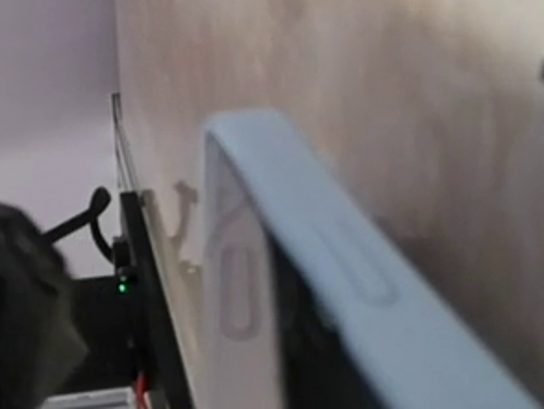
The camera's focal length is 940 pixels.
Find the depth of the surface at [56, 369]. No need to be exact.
20 cm

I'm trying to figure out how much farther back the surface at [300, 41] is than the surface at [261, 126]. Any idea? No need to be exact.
5 cm

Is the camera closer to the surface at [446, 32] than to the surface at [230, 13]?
Yes

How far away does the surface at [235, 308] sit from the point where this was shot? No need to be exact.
9 cm

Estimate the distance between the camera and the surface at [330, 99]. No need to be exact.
17 cm

